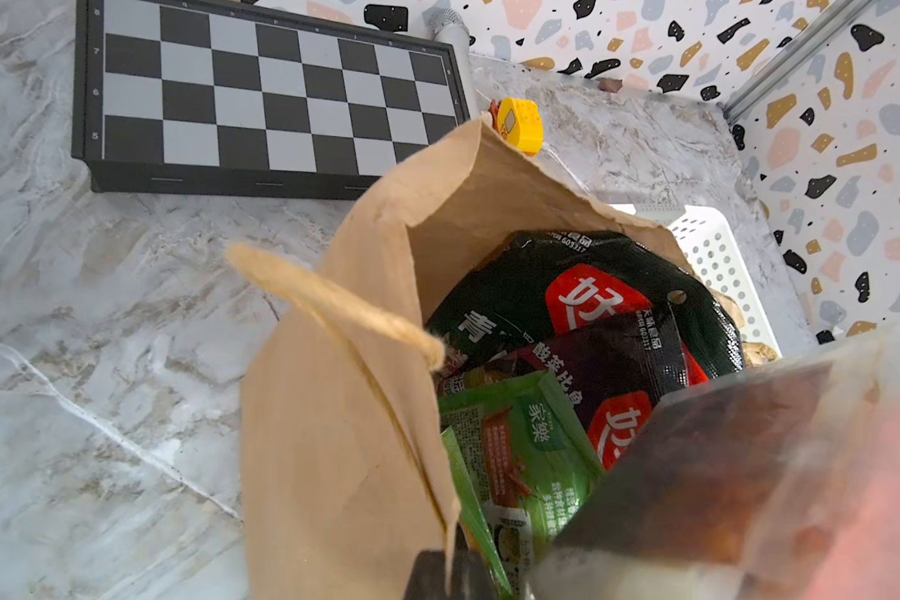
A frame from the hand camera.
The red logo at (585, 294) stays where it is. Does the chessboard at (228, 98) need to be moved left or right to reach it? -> Right.
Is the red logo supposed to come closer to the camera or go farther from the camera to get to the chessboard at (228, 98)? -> Farther.
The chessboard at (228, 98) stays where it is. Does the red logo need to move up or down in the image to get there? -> Up.
